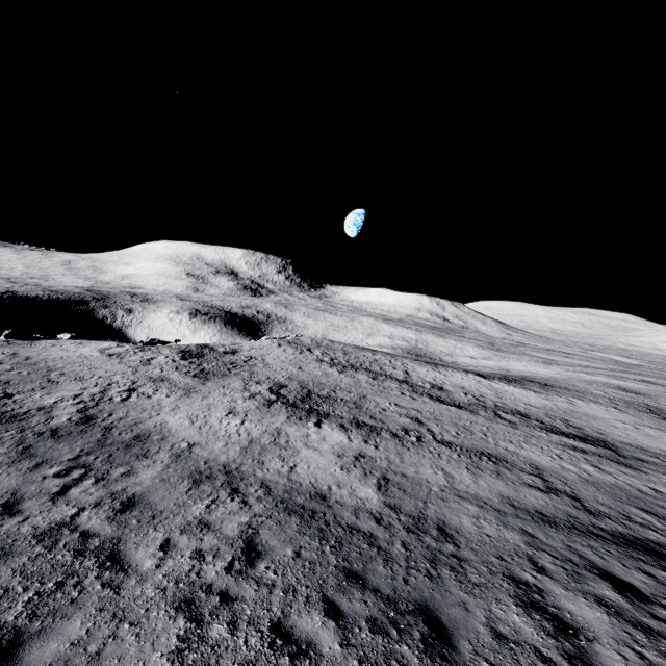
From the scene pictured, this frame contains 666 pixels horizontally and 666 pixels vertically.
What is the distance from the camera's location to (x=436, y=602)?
684 centimetres

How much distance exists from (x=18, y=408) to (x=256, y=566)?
1551 centimetres

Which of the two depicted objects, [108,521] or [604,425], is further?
[604,425]

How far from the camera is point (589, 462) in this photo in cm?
1877

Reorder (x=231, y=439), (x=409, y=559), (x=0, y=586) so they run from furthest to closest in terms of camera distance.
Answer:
(x=231, y=439) → (x=409, y=559) → (x=0, y=586)

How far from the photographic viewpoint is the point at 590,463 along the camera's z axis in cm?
1861

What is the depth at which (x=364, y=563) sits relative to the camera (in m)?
7.84

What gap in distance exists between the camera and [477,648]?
5785mm

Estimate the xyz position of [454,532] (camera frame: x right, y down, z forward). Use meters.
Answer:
(3.65, 5.99, 10.02)

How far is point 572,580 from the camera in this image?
8.23 metres

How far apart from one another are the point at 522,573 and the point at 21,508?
42.3 ft

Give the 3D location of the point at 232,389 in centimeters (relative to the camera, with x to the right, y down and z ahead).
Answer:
(-739, 418, 2452)

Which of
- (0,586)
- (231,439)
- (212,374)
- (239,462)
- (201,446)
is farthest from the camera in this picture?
(212,374)

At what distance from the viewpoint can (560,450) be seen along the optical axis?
2031cm

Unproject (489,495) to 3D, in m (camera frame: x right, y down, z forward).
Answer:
(6.13, 6.37, 13.02)

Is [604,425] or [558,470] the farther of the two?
[604,425]

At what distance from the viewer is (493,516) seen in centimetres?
1122

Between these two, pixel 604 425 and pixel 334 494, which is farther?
pixel 604 425

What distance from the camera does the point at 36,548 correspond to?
7238 millimetres

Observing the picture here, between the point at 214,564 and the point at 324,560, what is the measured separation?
2429 mm

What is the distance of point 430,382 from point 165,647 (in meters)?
35.3

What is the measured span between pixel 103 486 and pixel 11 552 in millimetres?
3096

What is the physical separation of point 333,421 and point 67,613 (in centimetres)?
1474
